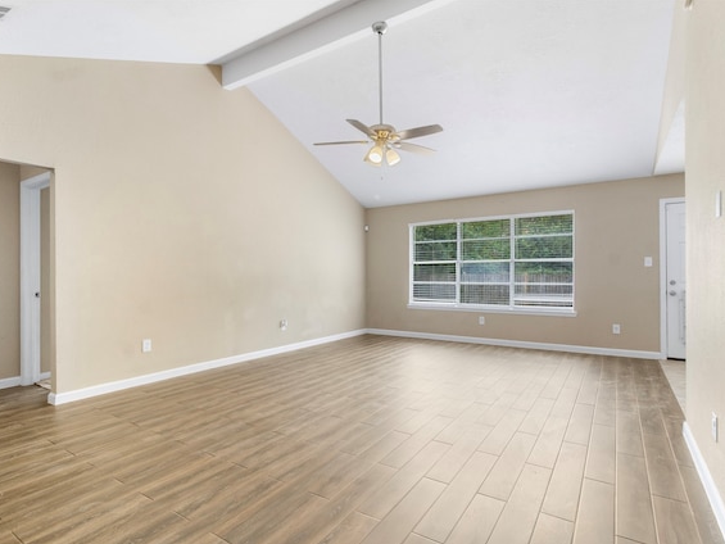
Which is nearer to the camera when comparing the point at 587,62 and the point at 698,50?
the point at 698,50

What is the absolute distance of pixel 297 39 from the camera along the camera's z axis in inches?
159

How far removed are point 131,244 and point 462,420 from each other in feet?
12.0

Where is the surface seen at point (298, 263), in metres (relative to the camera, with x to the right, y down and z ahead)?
(-0.99, -0.13, 6.04)

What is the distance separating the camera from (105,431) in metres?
2.94

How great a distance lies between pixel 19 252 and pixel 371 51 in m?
4.33

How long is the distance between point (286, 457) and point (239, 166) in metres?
3.92

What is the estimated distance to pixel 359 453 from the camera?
8.17 ft

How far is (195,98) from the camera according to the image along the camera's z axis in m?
4.68

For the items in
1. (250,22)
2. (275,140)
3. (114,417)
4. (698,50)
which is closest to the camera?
(698,50)

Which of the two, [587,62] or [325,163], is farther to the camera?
[325,163]

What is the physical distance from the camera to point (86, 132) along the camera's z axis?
3.77 m

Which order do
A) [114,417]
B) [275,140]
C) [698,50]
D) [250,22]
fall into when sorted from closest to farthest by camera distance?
1. [698,50]
2. [114,417]
3. [250,22]
4. [275,140]

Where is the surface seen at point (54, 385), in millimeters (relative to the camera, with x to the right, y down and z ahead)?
(-2766, 1025, 3594)

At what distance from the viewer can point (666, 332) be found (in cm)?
491

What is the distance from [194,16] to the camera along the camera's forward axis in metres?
3.58

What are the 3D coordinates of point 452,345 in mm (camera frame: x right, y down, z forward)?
(1471, 1200, 6150)

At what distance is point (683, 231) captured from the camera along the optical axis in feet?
15.8

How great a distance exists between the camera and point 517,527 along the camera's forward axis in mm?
1701

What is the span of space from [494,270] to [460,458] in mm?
4480

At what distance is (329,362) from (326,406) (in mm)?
1671

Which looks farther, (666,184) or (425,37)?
(666,184)

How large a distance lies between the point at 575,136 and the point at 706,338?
11.0 feet
